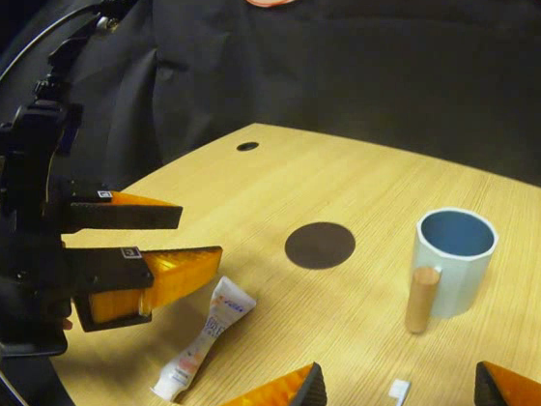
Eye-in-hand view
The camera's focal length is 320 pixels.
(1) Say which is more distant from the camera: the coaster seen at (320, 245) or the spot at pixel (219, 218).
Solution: It's the spot at pixel (219, 218).
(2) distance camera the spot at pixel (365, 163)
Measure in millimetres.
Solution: 557 millimetres or so.
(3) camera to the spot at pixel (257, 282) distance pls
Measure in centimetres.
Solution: 36.7 centimetres or so.
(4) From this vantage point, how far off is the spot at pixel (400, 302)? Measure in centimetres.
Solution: The spot at pixel (400, 302) sits about 29.0 centimetres away.
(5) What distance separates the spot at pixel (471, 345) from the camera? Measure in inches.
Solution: The depth is 8.6 inches.
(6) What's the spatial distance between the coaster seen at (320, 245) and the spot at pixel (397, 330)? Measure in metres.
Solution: My estimate is 0.167 metres.
